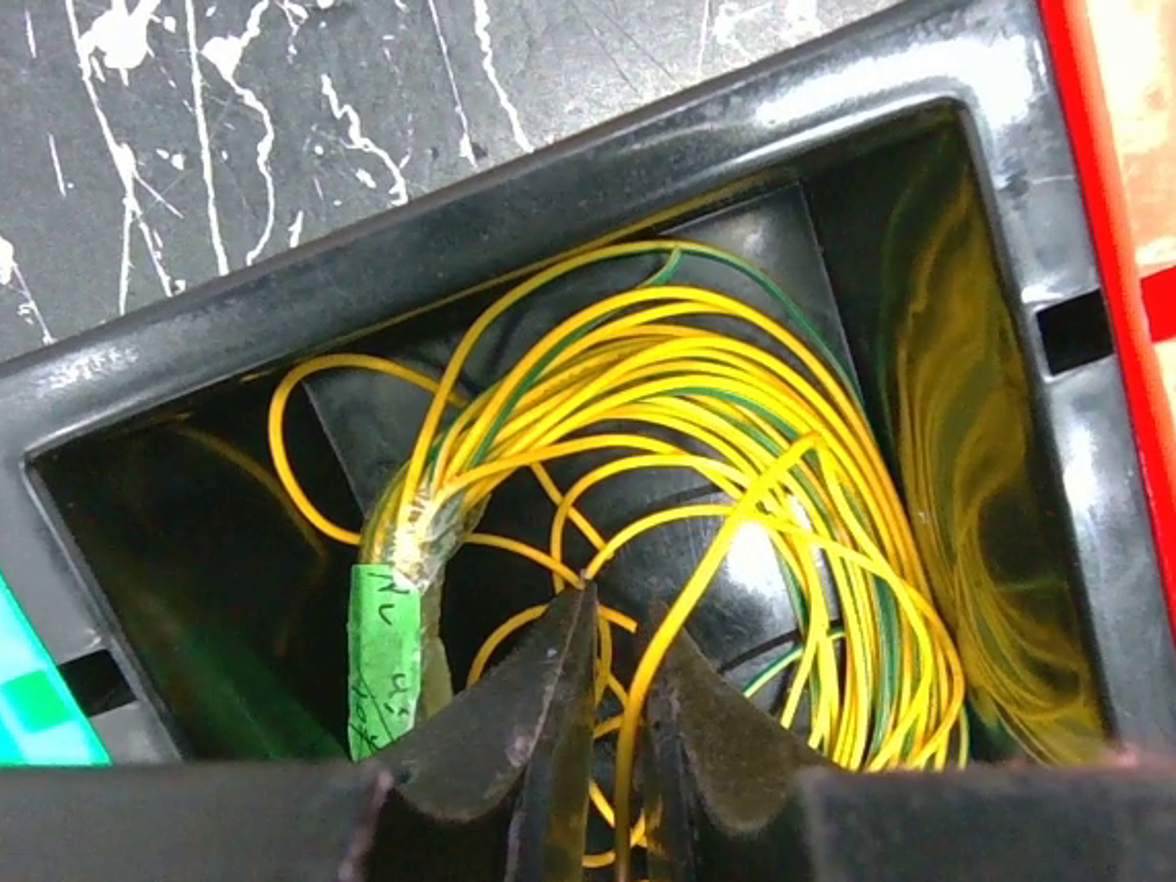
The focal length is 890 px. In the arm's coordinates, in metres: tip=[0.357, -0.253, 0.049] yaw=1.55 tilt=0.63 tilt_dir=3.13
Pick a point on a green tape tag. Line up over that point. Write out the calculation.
Green tape tag: at (382, 602)
Going straight down, the gripper lands at: (612, 567)
Offset right in the picture ≈ -0.032 m
Offset up in the picture ≈ 0.008 m (as if seen from straight overhead; perspective puts the point's pixel below the landing spot)
Picture right, in the arm's axes = (cos(yaw), sin(yaw)) = (cos(1.55), sin(1.55)) = (0.021, 1.000)
Picture up, in the arm's axes = (-sin(yaw), cos(yaw)) = (-1.000, 0.021)
Move = offset right × picture right + offset up × picture up = -0.032 × (0.021, 1.000) + 0.008 × (-1.000, 0.021) = (-0.009, -0.032) m
Target = tip + move = (0.357, -0.253) + (-0.009, -0.032) = (0.348, -0.285) m
Distance to move = √((-0.009)² + (-0.032)²) = 0.033 m
Already lined up (within 0.02 m)? 0.033 ≥ 0.02, so no
